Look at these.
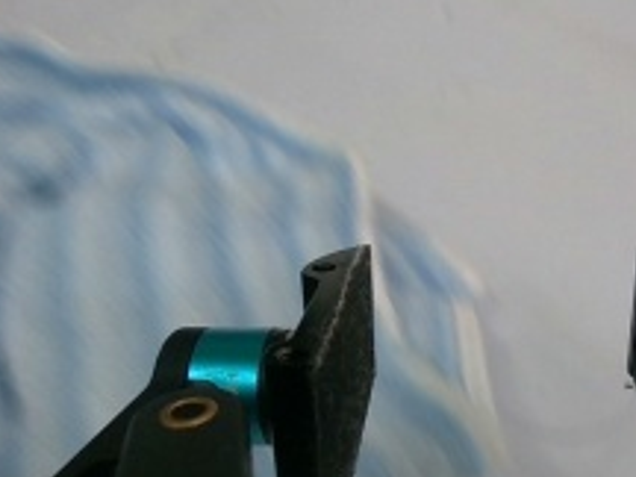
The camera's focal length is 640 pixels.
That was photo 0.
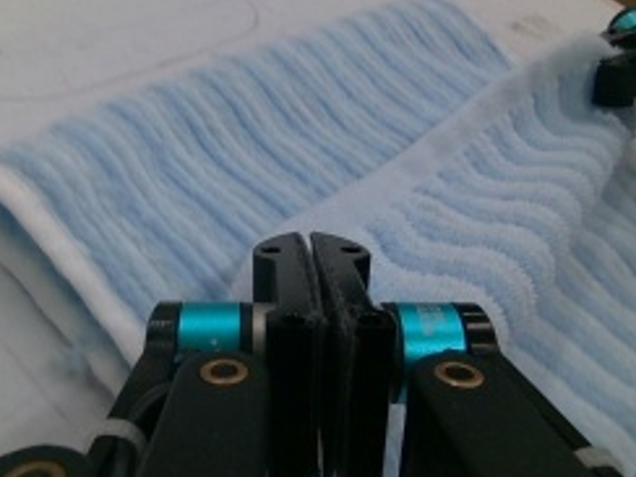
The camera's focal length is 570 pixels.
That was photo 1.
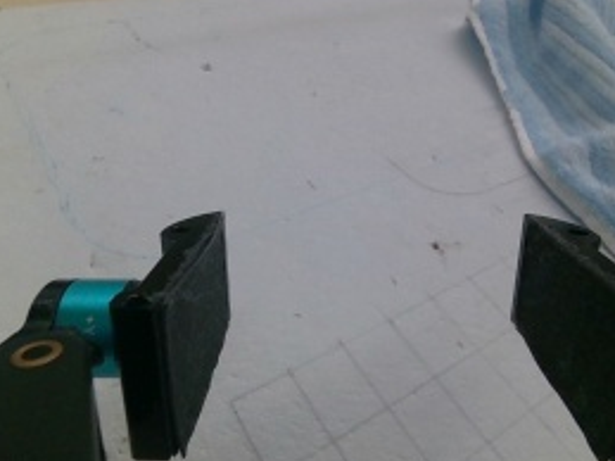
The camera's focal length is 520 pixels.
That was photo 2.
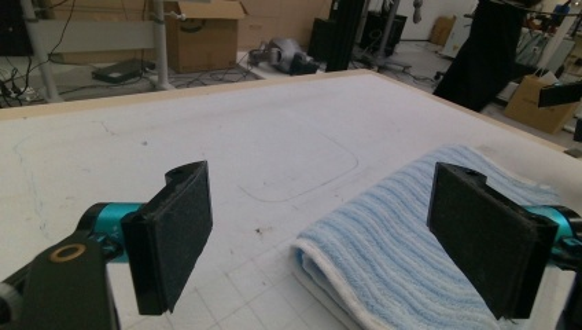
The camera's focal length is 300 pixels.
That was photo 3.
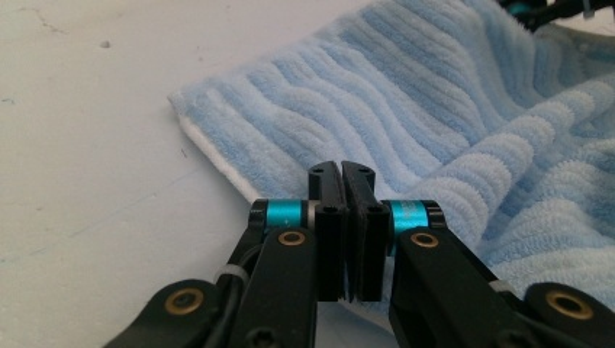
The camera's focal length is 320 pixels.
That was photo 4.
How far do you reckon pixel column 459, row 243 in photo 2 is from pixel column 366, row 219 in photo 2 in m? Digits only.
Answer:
0.038
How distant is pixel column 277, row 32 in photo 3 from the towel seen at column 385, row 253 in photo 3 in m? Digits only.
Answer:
2.957
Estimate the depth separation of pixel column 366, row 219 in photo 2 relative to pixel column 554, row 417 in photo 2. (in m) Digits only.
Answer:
0.051
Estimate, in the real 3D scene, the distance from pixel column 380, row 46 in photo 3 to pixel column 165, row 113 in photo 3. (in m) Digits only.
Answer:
3.441
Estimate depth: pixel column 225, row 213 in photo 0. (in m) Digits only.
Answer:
0.258
